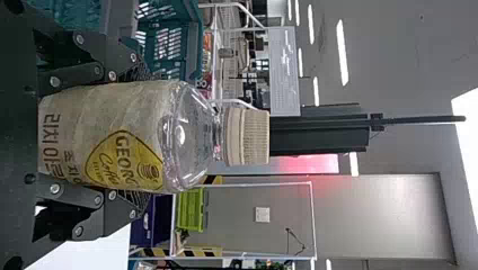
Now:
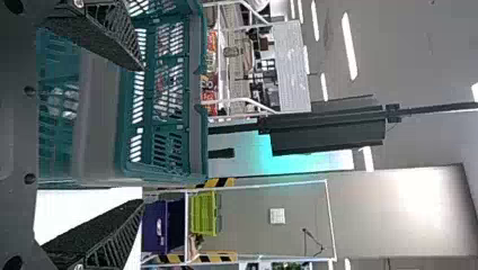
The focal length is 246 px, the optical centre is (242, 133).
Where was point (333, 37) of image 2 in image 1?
[327, 42]
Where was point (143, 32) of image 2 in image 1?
[143, 34]
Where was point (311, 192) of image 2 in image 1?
[296, 193]
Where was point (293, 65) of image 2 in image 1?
[286, 70]
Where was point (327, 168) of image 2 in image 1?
[313, 170]
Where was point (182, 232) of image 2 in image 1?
[168, 227]
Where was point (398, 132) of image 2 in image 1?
[381, 139]
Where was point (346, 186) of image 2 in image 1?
[330, 188]
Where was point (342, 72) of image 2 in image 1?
[334, 76]
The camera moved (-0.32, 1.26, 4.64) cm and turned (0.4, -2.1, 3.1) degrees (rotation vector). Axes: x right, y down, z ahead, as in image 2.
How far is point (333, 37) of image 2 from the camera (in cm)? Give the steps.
In image 1: (327, 42)
Lens distortion: small
With the camera's turn undone = (327, 42) rotated by (-0.4, 2.1, -3.1) degrees = (332, 38)
Disparity in x = 332 - 333 = -1 px, too small to triangulate
Depth ≈ 537.7 cm
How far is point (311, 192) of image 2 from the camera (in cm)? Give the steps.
In image 1: (296, 193)
Lens distortion: small
With the camera's turn undone = (296, 193) rotated by (-0.4, 2.1, -3.1) degrees = (309, 192)
Disparity in x = 309 - 311 = -2 px, too small to triangulate
Depth ≈ 212.5 cm
